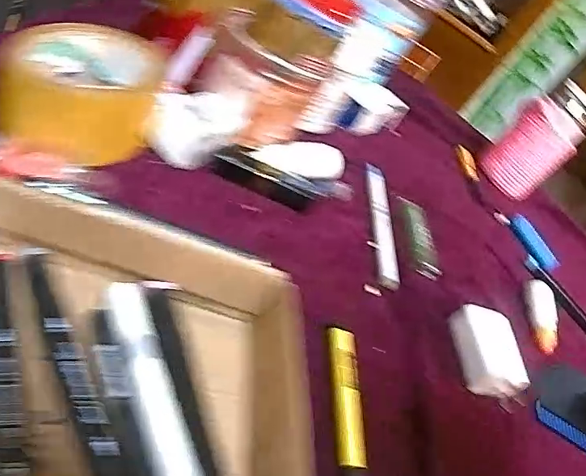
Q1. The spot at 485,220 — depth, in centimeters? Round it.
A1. 54 cm.

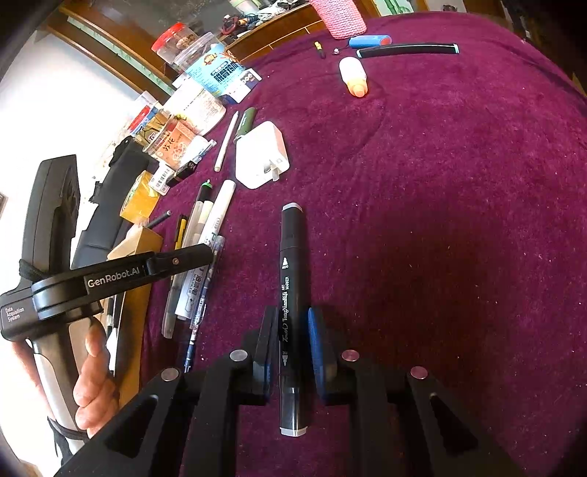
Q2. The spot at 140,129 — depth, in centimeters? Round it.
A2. 27 cm.

